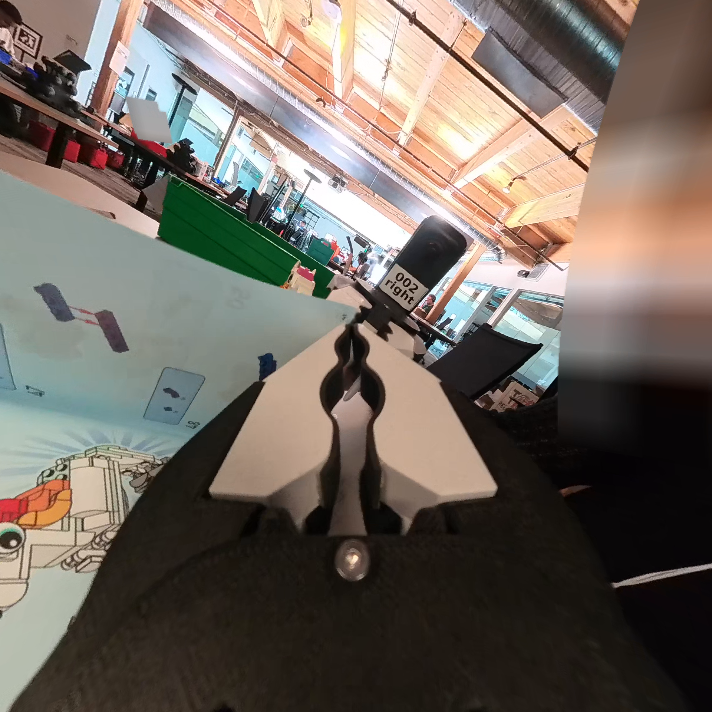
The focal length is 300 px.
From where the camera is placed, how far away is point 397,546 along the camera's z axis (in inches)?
2.04

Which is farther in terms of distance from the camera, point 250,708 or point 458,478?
point 458,478

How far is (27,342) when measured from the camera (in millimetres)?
124

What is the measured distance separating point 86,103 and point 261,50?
2874mm

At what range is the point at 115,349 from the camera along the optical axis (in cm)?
13.5

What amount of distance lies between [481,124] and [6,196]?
5.522 meters

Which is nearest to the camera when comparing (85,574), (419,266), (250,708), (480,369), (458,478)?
(250,708)

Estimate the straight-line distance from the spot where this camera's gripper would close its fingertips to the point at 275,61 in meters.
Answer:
6.823

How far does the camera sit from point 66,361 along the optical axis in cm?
13.3

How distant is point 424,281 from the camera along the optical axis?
0.272 m

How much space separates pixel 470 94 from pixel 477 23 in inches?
92.22

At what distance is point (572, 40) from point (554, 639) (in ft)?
9.137

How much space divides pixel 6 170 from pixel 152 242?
1.705ft

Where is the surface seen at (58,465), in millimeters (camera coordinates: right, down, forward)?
(-124, 46, 124)

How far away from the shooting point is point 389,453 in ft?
0.240

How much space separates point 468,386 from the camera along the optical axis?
3.056 ft

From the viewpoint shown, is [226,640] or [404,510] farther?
[404,510]

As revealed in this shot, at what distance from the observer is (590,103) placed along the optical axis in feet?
6.443

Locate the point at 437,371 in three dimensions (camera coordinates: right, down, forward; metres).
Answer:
(0.326, 0.060, 1.190)

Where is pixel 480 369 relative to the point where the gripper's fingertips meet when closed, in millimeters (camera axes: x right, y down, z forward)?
(404, 58, 815)

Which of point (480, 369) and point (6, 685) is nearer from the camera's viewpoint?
point (6, 685)

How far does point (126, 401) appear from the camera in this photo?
151 millimetres

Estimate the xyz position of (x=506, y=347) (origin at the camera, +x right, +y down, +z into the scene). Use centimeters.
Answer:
(48.7, -2.7, 96.5)

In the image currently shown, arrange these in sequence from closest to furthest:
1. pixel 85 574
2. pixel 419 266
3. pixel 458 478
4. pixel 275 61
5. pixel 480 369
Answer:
1. pixel 458 478
2. pixel 85 574
3. pixel 419 266
4. pixel 480 369
5. pixel 275 61

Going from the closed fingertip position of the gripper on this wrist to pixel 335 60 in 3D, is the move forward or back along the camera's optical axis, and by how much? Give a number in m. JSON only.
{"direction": "forward", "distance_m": 3.897}

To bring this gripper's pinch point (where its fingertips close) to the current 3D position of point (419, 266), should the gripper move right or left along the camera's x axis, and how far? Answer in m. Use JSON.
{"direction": "right", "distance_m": 0.056}

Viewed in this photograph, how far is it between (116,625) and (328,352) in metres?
0.081
